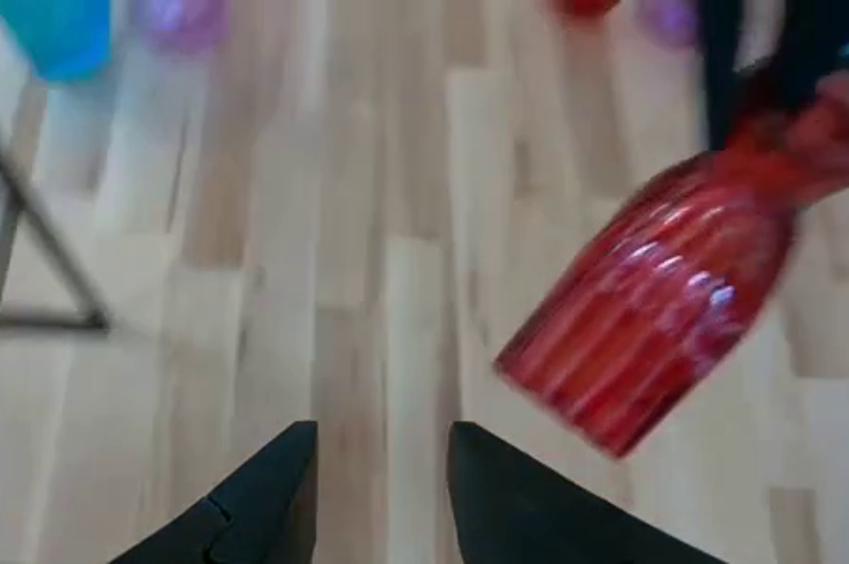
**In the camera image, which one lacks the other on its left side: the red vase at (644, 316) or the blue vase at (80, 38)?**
the blue vase

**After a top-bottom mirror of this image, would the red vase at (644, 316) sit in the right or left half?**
right

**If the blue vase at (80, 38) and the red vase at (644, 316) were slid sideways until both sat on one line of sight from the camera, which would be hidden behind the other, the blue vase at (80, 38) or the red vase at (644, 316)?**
the blue vase

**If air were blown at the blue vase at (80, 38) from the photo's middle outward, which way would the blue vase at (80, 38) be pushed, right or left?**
left

